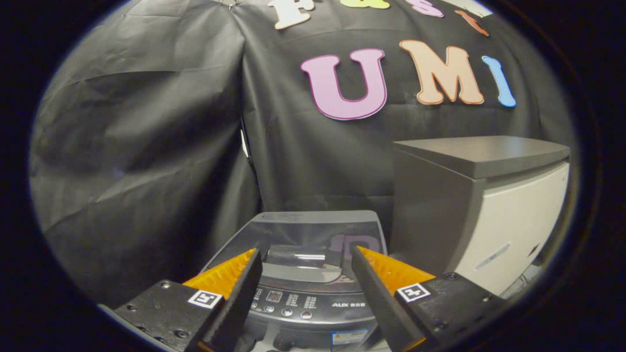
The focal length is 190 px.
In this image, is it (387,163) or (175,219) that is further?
(387,163)

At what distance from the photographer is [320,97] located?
59.8 cm

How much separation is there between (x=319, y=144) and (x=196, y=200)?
454 millimetres

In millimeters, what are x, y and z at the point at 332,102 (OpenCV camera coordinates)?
(68, -287, 593)

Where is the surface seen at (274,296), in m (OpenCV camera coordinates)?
(-0.060, 0.221, 0.233)

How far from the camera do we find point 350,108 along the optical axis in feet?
1.91

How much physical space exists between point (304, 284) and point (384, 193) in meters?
0.47

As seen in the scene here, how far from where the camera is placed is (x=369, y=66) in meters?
0.51

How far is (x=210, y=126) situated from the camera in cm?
52.2

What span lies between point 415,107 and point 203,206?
77.0 cm

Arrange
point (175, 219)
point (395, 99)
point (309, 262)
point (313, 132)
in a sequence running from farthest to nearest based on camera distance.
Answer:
point (313, 132) → point (395, 99) → point (175, 219) → point (309, 262)

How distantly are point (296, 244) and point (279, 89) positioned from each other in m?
0.60

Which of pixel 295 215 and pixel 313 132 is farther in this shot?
pixel 313 132

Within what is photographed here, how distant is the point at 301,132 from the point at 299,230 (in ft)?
1.26

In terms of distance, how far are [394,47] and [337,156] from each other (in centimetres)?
52.1

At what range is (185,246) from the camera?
0.43 metres

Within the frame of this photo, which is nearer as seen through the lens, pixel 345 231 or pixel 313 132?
pixel 345 231

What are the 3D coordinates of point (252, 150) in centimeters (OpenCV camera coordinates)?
(-22.0, -10.7, 65.6)

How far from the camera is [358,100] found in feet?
1.86

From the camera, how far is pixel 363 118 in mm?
581

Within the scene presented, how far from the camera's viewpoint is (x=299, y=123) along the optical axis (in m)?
0.64

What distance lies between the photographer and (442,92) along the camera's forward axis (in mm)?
457

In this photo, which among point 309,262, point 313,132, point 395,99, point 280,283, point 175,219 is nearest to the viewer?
point 280,283
